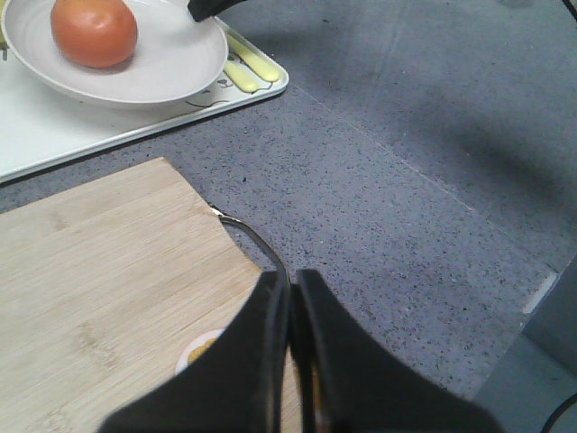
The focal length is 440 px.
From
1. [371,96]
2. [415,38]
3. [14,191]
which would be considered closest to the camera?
[14,191]

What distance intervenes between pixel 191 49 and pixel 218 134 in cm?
10.6

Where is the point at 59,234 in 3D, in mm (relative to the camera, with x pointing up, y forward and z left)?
(-27, 310, 159)

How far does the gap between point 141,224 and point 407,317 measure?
0.681 ft

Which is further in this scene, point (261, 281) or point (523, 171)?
point (523, 171)

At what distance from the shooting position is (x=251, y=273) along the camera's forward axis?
31.3 cm

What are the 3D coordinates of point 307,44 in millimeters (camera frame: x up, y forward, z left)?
(208, 608, -25)

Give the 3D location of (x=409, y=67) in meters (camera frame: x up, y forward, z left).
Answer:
(0.177, 0.610, -0.165)

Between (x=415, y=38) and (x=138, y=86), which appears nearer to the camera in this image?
(x=138, y=86)

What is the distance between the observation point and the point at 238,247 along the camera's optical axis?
1.134ft

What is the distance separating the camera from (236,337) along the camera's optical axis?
84 millimetres

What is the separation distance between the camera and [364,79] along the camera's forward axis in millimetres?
566

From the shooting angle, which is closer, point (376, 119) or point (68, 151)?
point (68, 151)

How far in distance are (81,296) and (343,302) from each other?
0.583 feet

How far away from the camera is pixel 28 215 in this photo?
316mm

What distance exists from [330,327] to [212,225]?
0.847ft

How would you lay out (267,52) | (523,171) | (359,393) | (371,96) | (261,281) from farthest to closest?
(267,52) → (371,96) → (523,171) → (261,281) → (359,393)

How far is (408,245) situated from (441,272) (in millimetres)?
34

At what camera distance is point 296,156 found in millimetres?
437

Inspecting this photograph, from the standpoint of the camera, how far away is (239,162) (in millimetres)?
417

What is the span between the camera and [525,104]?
1.928ft

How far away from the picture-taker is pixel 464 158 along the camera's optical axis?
0.481 m

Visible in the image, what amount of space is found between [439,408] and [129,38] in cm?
43.6
